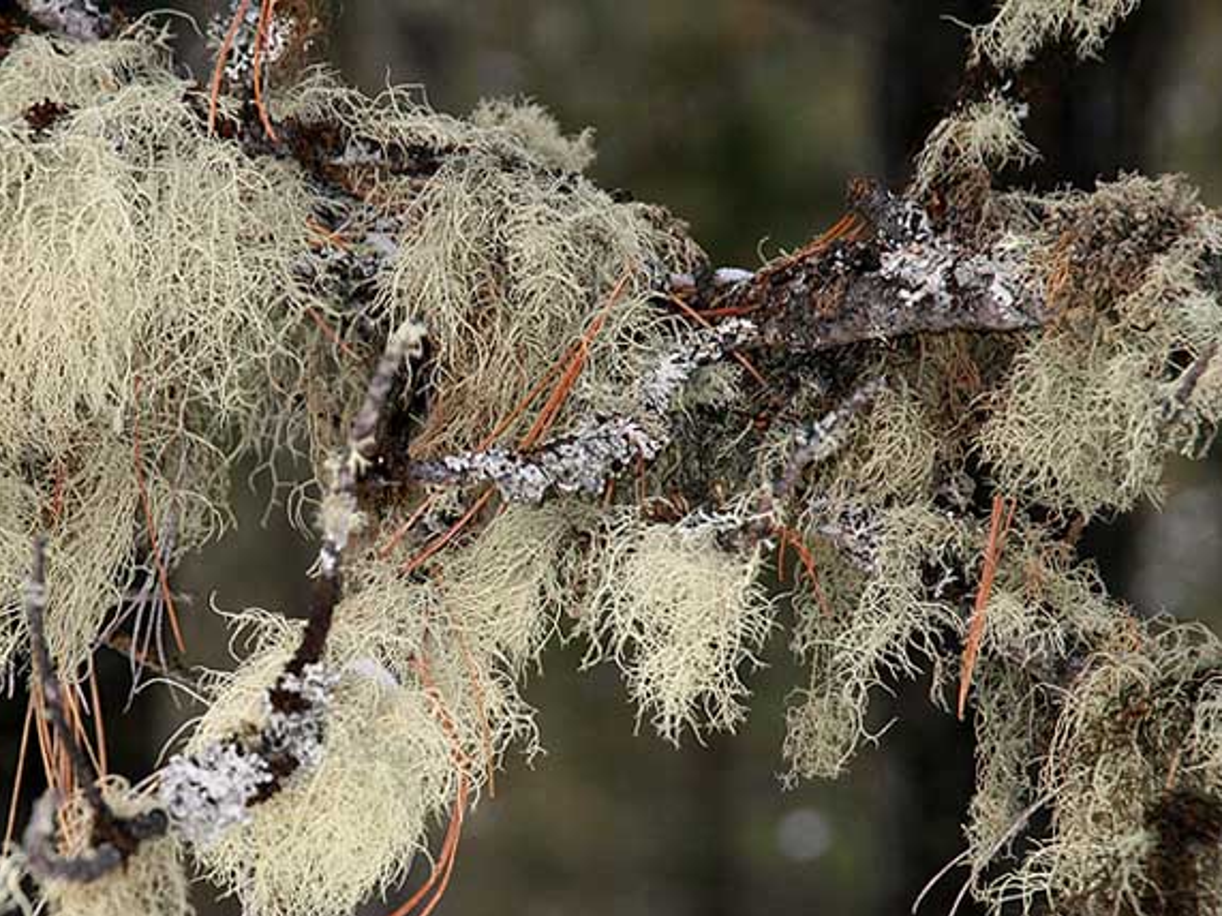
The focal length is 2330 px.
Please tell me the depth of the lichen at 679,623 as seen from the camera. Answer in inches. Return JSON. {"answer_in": 17.5}
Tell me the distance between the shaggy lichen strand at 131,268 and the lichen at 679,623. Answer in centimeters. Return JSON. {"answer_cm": 12.5}
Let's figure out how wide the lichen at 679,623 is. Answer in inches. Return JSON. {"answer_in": 1.3}
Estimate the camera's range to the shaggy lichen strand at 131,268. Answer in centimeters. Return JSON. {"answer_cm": 44.6}
